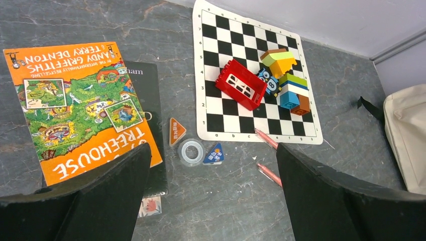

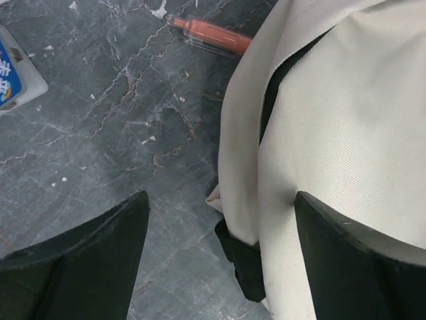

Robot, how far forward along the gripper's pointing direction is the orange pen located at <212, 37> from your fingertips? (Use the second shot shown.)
Around 8.8 centimetres

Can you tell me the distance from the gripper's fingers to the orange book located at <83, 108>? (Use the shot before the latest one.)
Around 21.7 centimetres

